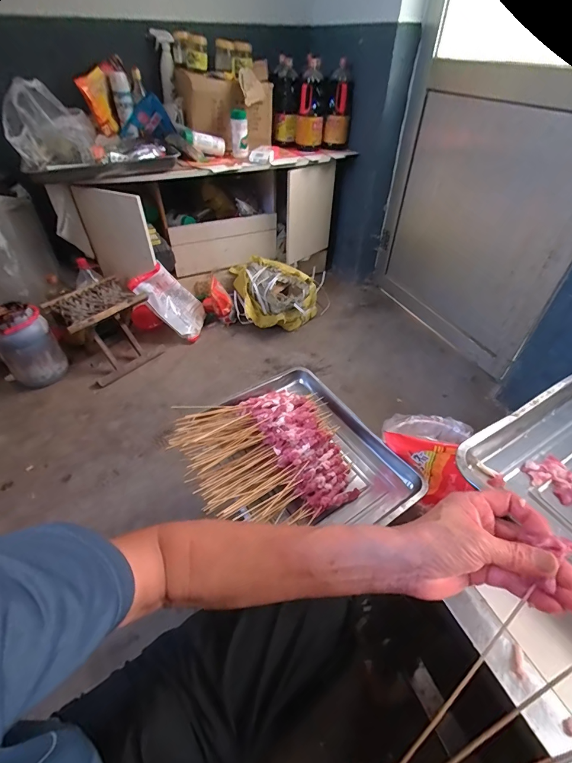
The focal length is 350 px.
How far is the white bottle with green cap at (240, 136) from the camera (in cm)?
129.3
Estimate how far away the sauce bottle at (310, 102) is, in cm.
137.3
